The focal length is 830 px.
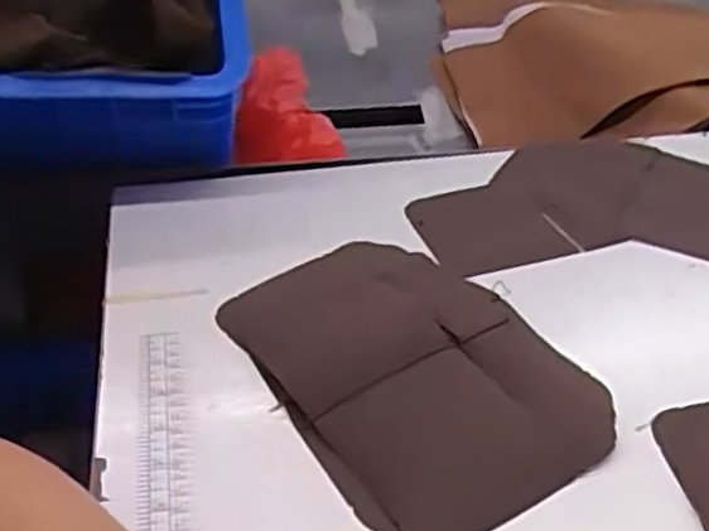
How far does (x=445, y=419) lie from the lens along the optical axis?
0.418 meters

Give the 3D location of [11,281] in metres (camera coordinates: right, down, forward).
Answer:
(-0.271, 0.013, 0.655)

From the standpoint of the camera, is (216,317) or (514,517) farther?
(216,317)

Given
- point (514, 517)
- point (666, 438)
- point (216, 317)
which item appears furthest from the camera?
point (216, 317)

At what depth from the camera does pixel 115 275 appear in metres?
0.518

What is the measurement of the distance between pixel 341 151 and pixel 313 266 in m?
0.177

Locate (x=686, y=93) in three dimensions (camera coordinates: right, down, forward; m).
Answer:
(0.291, -0.150, 0.726)

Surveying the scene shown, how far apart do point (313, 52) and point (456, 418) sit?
590 millimetres

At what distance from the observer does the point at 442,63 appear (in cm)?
86.0

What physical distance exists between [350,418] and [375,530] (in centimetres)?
6.3

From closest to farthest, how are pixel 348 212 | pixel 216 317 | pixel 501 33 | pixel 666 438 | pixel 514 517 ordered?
pixel 514 517 < pixel 666 438 < pixel 216 317 < pixel 348 212 < pixel 501 33

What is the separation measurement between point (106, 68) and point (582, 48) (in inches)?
20.49

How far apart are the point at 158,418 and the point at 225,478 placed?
0.193 ft

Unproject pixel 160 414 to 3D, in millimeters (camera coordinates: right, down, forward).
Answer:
(-101, 78, 431)

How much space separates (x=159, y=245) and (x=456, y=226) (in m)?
0.202

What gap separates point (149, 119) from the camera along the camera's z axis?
572mm

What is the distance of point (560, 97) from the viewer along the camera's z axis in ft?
2.937

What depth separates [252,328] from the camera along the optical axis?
0.478 metres

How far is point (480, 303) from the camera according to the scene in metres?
0.482

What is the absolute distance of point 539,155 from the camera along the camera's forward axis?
25.14 inches

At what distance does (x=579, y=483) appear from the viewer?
39.2cm

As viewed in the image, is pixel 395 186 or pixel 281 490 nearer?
pixel 281 490

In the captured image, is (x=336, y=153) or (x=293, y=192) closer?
(x=293, y=192)
